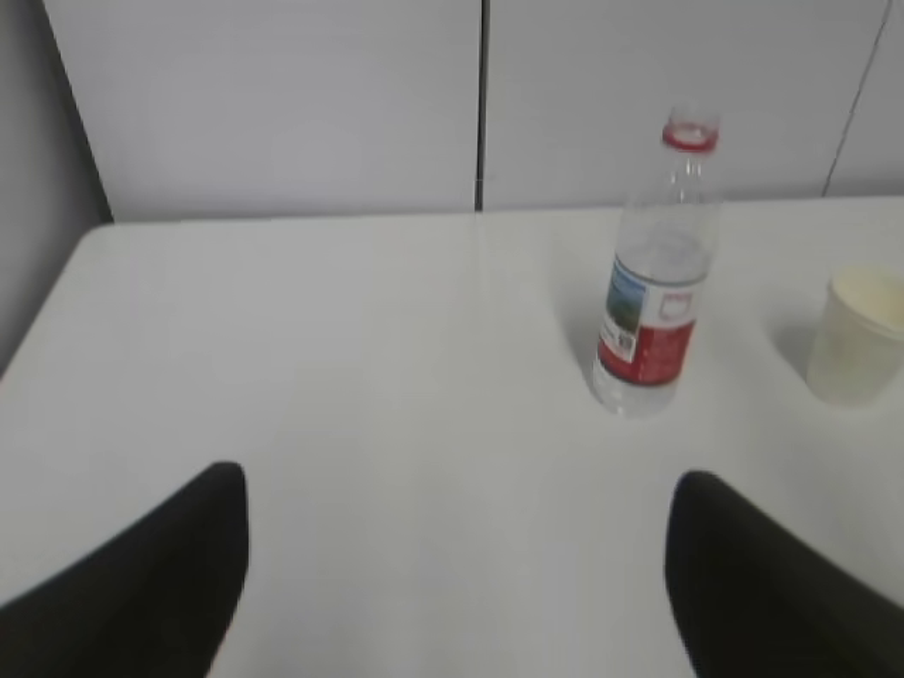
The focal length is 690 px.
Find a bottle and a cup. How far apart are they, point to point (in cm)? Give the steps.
Bottle: at (653, 277), depth ≈ 44.2 cm
Cup: at (856, 338), depth ≈ 48.7 cm
Difference across the image ≈ 15.8 cm
Depth difference = 48.7 - 44.2 = 4.5 cm
Total distance = sqrt(difference across the image^2 + depth difference^2) = sqrt(15.8^2 + 4.5^2) = 16.4 cm
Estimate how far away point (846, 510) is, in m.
0.450
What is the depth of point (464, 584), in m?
0.403
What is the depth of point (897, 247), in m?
0.708
